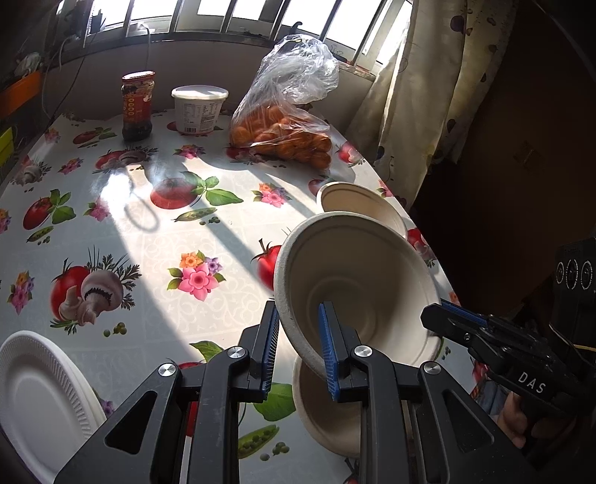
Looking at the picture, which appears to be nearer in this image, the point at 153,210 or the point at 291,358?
the point at 291,358

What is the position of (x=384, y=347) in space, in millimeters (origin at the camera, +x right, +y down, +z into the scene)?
(70, 77, 161)

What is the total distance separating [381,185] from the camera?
41.7 cm

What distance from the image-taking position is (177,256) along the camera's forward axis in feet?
0.718

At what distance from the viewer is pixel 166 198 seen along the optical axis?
263 millimetres

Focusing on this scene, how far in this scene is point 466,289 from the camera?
31.21 inches

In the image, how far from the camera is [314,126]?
404mm

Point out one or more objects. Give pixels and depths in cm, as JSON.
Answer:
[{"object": "sauce jar", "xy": [138, 106], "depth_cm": 27.7}, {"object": "curtain", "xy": [421, 93], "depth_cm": 41.6}, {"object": "beige paper bowl", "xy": [365, 283], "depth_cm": 18.9}, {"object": "white lidded tub", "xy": [199, 108], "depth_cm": 34.1}]

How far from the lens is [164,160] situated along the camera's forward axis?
31.0 centimetres

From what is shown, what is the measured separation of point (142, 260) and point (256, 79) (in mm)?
357

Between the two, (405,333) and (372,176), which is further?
(372,176)

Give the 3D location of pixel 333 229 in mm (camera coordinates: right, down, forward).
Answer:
(27, -15, 168)

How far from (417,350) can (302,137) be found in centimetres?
37.5

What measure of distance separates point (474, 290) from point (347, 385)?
1.028 m

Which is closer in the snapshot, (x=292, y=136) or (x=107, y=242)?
(x=107, y=242)

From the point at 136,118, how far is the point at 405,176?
0.640 meters

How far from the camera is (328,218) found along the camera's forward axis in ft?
0.532

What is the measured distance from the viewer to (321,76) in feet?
0.889
